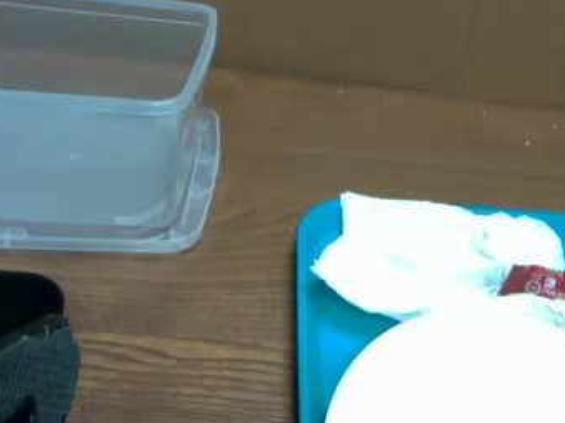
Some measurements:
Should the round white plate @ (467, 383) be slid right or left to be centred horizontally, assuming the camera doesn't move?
left
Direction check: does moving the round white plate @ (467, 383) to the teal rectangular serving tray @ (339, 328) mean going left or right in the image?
left
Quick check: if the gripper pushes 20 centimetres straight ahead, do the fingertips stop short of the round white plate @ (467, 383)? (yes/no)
no
